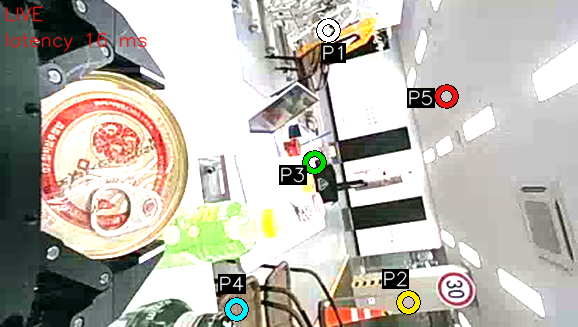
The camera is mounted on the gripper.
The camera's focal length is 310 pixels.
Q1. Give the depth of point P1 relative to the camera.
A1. The depth is 4.64 meters.

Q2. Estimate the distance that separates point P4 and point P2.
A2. approx 3.88 meters

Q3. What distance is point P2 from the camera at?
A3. Roughly 4.26 meters.

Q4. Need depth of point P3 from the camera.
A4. Its depth is about 1.82 meters.

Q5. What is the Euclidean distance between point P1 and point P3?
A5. I get 3.51 meters.

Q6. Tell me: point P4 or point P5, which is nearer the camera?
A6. Point P4 is the nearer one.

